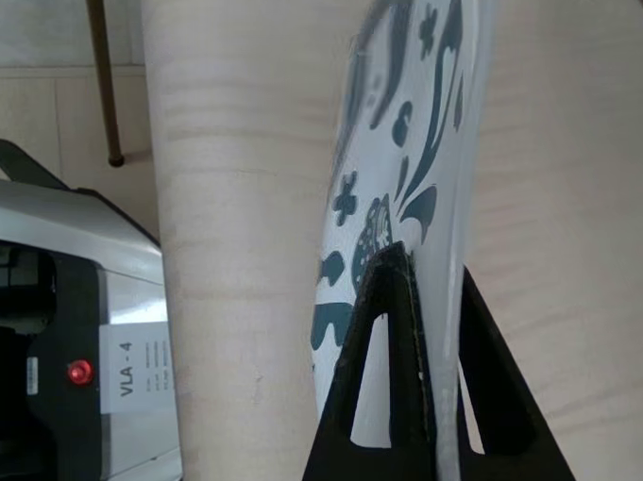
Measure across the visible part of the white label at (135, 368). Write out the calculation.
Physical span: about 10.7 cm
Edges: (132, 323), (138, 411)
Span in pixels = sqrt((138 - 132)^2 + (411 - 323)^2) = 88 px
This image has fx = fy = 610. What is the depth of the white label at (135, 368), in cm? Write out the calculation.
Depth = focal length * physical span / span in pixels = 610 * 10.7 / 88 = 74.2 cm
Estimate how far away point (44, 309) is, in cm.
78.0
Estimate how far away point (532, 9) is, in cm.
31.0
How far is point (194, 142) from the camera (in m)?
0.26
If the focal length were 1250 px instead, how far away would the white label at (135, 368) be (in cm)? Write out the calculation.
Depth = focal length * physical span / span in pixels = 1250 * 10.7 / 88 = 152.0 cm
